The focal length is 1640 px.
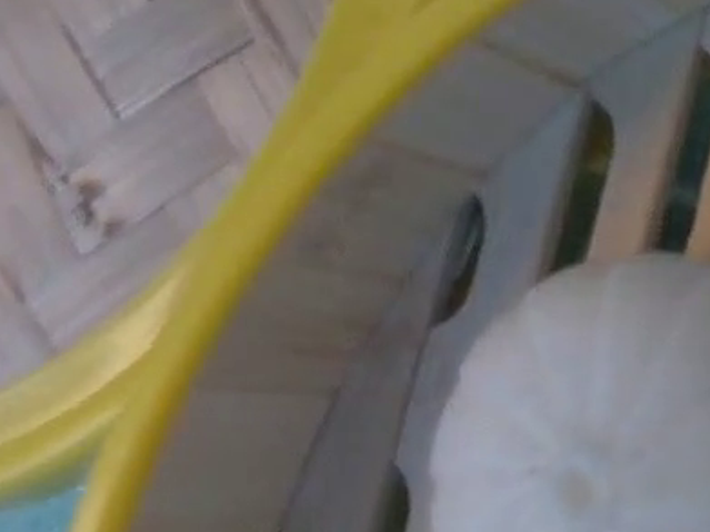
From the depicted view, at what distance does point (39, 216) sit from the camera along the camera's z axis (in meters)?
0.28

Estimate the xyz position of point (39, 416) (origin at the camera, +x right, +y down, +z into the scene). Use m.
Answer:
(-0.048, 0.023, 0.273)

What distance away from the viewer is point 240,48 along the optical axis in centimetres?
25.9

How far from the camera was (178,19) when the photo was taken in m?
0.27

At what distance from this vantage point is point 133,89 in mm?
269

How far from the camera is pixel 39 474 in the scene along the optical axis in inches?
11.10

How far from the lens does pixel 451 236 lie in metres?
0.24

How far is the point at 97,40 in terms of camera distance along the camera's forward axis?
27.2 centimetres

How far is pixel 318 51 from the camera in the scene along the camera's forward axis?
0.25m

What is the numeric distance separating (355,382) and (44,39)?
0.08m

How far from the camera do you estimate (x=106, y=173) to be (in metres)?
0.27

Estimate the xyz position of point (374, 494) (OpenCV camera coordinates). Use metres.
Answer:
(0.003, 0.032, 0.240)

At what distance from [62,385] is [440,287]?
0.07m

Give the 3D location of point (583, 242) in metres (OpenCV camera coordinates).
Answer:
(0.032, -0.003, 0.232)
